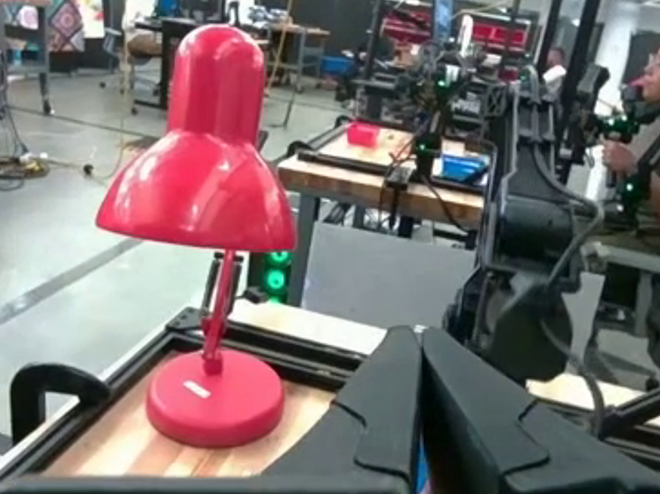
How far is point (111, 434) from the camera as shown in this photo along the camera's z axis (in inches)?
23.36

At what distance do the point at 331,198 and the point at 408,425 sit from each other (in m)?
1.68

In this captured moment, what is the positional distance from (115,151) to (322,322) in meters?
4.44

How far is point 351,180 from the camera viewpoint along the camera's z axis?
1.73 metres

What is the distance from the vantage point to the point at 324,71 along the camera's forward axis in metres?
5.49

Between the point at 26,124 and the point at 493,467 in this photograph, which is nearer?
the point at 493,467

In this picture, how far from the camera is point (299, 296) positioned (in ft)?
6.02

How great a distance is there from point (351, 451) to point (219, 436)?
0.57 meters

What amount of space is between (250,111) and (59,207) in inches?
140.03

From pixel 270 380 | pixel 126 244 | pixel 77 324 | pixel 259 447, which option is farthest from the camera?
pixel 126 244

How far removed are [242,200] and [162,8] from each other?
19.638ft

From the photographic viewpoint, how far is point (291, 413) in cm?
66.3

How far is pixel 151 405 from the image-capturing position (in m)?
0.62

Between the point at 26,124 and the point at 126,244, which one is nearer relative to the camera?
the point at 126,244

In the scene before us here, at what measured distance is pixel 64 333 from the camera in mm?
2323

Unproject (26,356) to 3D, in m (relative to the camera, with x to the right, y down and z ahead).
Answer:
(-1.076, 0.393, 2.152)

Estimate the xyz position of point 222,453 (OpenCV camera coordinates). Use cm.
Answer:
(-10.5, 20.5, 58.8)

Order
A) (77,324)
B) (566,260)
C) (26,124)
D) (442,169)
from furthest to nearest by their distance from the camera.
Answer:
(26,124)
(77,324)
(442,169)
(566,260)

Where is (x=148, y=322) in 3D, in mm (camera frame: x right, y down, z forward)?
(-750, 315, 2495)

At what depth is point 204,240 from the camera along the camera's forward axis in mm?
334

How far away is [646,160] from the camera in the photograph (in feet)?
5.39

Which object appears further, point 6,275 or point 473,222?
point 6,275
